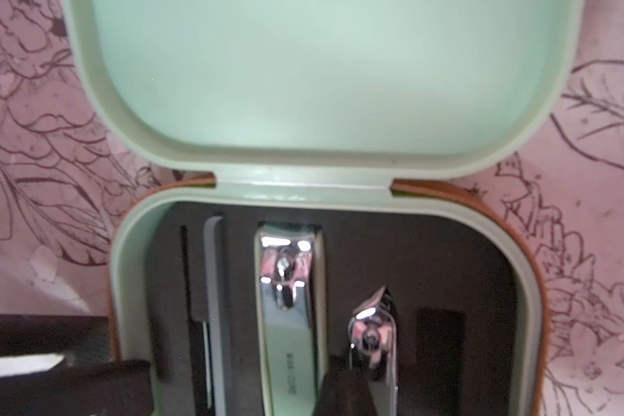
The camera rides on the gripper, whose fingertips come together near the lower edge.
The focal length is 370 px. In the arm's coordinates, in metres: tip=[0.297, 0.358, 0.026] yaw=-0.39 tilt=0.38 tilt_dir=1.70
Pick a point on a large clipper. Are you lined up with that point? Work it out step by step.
Large clipper: at (290, 316)
Going straight down, the gripper lands at: (354, 357)
Error right in the image ≈ -0.013 m
Error up in the image ≈ 0.019 m
Image right, in the arm's axes = (cos(yaw), sin(yaw)) = (cos(-0.39), sin(-0.39)) = (0.925, -0.380)
Image up, in the arm's axes = (-sin(yaw), cos(yaw)) = (0.380, 0.925)
Move = error right · image right + error up · image up = -0.013 · (0.925, -0.380) + 0.019 · (0.380, 0.925) = (-0.005, 0.023) m
New position = tip + move = (0.297, 0.358) + (-0.005, 0.023) = (0.292, 0.381) m
Length of the move = √((-0.005)² + 0.023²) = 0.024 m
Lined up (within 0.02 m)? 0.024 ≥ 0.02, so no
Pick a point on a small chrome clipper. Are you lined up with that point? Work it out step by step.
Small chrome clipper: at (374, 333)
Going straight down, the gripper lands at: (354, 357)
Error right in the image ≈ 0.007 m
Error up in the image ≈ 0.016 m
Image right, in the arm's axes = (cos(yaw), sin(yaw)) = (cos(-0.39), sin(-0.39)) = (0.925, -0.380)
Image up, in the arm's axes = (-sin(yaw), cos(yaw)) = (0.380, 0.925)
Move = error right · image right + error up · image up = 0.007 · (0.925, -0.380) + 0.016 · (0.380, 0.925) = (0.013, 0.012) m
New position = tip + move = (0.297, 0.358) + (0.013, 0.012) = (0.310, 0.370) m
Length of the move = √(0.013² + 0.012²) = 0.018 m
Lined up (within 0.02 m)? 0.018 < 0.02, so yes
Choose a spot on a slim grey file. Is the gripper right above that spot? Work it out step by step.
Slim grey file: at (216, 316)
Going straight down, the gripper lands at: (354, 357)
Error right in the image ≈ -0.035 m
Error up in the image ≈ 0.017 m
Image right, in the arm's axes = (cos(yaw), sin(yaw)) = (cos(-0.39), sin(-0.39)) = (0.925, -0.380)
Image up, in the arm's axes = (-sin(yaw), cos(yaw)) = (0.380, 0.925)
Move = error right · image right + error up · image up = -0.035 · (0.925, -0.380) + 0.017 · (0.380, 0.925) = (-0.026, 0.029) m
New position = tip + move = (0.297, 0.358) + (-0.026, 0.029) = (0.271, 0.387) m
Length of the move = √((-0.026)² + 0.029²) = 0.039 m
Lined up (within 0.02 m)? 0.039 ≥ 0.02, so no
